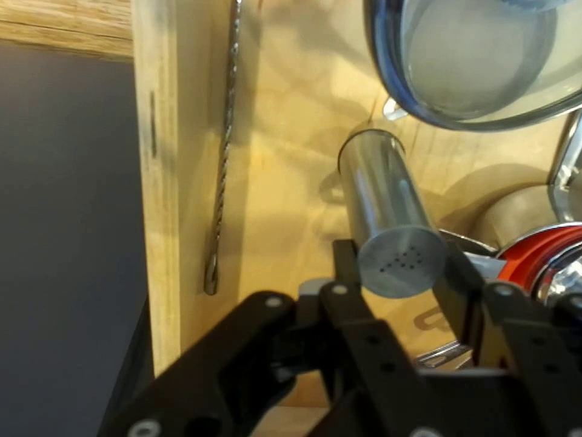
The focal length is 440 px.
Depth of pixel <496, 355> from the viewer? Looks like 10 cm.
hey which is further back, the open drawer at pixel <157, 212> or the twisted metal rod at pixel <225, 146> The twisted metal rod lies farther out.
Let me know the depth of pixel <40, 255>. Roughly 33 cm.
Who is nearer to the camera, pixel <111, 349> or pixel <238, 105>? Pixel <238, 105> sits closer.
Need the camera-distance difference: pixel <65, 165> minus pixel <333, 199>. Pixel <65, 165> is farther by 18 cm.
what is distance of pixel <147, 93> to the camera Estimated at 13 cm.
